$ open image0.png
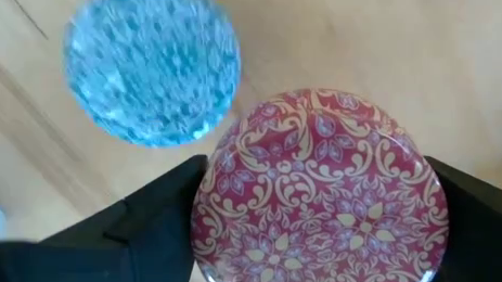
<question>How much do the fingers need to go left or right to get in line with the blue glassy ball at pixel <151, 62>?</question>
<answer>Left by 5.6 cm.</answer>
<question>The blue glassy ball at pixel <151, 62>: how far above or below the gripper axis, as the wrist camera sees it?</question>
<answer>Up by 2.9 cm.</answer>
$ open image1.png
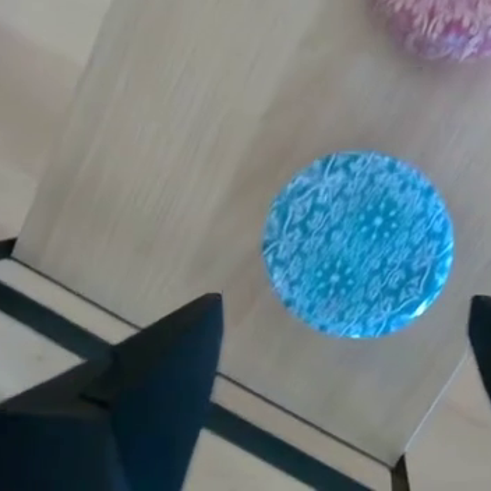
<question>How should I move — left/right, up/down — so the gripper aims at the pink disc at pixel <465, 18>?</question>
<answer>Right by 3.4 cm / up by 6.9 cm.</answer>
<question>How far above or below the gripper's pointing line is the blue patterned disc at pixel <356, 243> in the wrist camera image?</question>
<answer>Up by 0.4 cm.</answer>
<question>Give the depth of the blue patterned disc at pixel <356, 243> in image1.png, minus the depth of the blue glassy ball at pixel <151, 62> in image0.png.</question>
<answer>2.3 cm.</answer>
